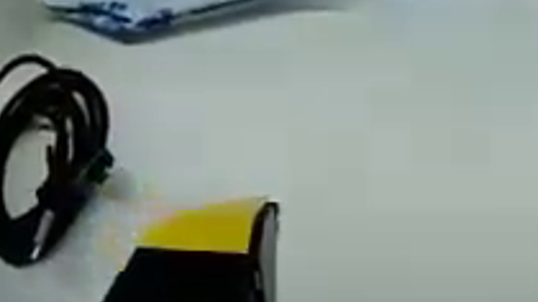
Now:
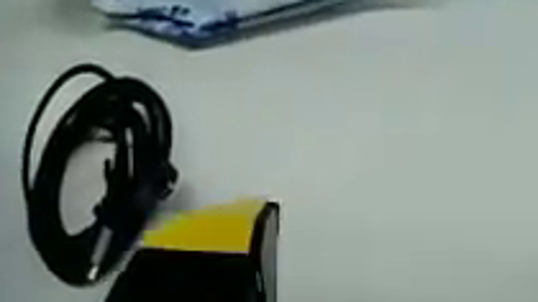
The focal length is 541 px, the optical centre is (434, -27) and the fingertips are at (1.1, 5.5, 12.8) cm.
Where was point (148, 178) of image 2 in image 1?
[85, 164]
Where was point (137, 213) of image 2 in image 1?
[76, 196]
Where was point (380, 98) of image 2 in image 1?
[298, 93]
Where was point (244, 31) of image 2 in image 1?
[176, 28]
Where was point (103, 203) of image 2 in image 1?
[44, 187]
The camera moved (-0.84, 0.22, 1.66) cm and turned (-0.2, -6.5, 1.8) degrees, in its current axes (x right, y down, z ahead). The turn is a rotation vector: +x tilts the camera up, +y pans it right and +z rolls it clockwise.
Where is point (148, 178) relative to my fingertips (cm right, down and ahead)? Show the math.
Match in image 1: (85, 164)
Lens distortion: too large to triangulate
Depth ≈ 18.3 cm
Right of the camera ≈ -11.4 cm
Down from the camera ≈ 8.2 cm
Offset = (right, down, depth) - fingertips = (-11.4, 8.2, 18.3) - (1.1, 5.5, 12.8) = (-12.5, 2.7, 5.5) cm
If I closed now, would that point be between the fingertips? no
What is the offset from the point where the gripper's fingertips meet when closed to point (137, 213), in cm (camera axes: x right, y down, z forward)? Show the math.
Match in image 1: (76, 196)
Lens distortion: too large to triangulate
Depth ≈ 18.0 cm
Right of the camera ≈ -12.1 cm
Down from the camera ≈ 9.8 cm
Offset = (right, down, depth) - fingertips = (-12.1, 9.8, 18.0) - (1.1, 5.5, 12.8) = (-13.2, 4.3, 5.2) cm
If I closed now, would that point be between the fingertips? no
